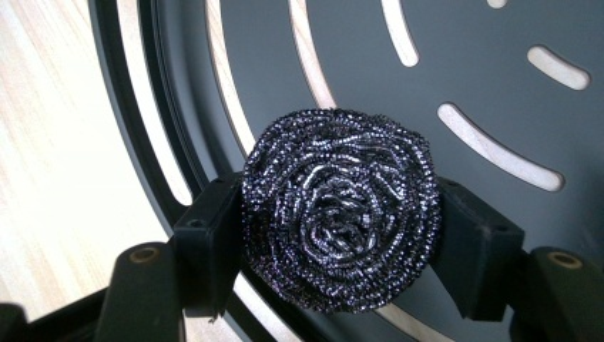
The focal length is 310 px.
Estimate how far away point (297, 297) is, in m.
0.07
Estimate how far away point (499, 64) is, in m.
0.13
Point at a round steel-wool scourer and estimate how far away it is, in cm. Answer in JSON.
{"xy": [342, 210], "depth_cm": 6.6}
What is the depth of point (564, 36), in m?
0.12
